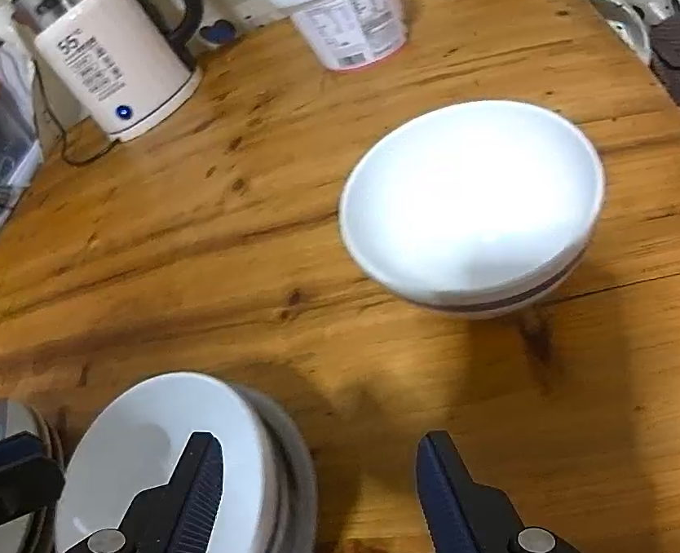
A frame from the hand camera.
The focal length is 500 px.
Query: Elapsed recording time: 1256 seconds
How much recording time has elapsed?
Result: The elapsed recording time is 1256 seconds.
Query: Please tell me the depth of the plates located at 6,422 as seen from the camera. A rough figure will do.
Result: Close to 288 millimetres.
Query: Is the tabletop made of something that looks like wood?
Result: Yes, it looks like wood.
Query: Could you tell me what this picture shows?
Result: A gripper's two dark fingers reach over a wooden table holding white bowls, a pale electric kettle and a printed tub.
Query: What depth does the camera see the white bowl located at 124,444 at? A rough figure will do.
Result: Roughly 196 millimetres.
Query: distance from camera to the spot at 417,281? A rough figure will do.
Result: It's roughly 184 millimetres from the lens.
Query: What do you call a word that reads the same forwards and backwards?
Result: A palindrome
